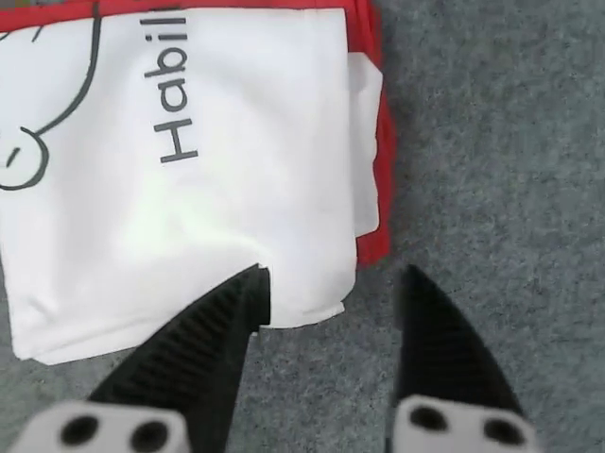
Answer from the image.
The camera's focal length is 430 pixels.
Q1. Find the depth of point (251, 362).
A) 242 millimeters
B) 518 millimeters
C) 757 millimeters
D) 354 millimeters
A1. A) 242 millimeters

Q2. Report the depth value at point (169, 357).
A) 178 millimeters
B) 93 millimeters
C) 341 millimeters
A2. B) 93 millimeters

Q3. Compared with point (479, 103), is point (584, 396) closer to the camera?
A) Yes
B) No
A3. B) No

Q4. does point (470, 352) sit further than 39 millimeters away from the lens
A) No
B) Yes
A4. B) Yes

Q5. What's the distance from my viewpoint to point (387, 364)?
A) 252 millimeters
B) 767 millimeters
C) 439 millimeters
D) 144 millimeters
A5. A) 252 millimeters

Q6. How far apart, point to point, are point (169, 357) and point (251, 362)?
A) 311 millimeters
B) 158 millimeters
C) 613 millimeters
A6. B) 158 millimeters

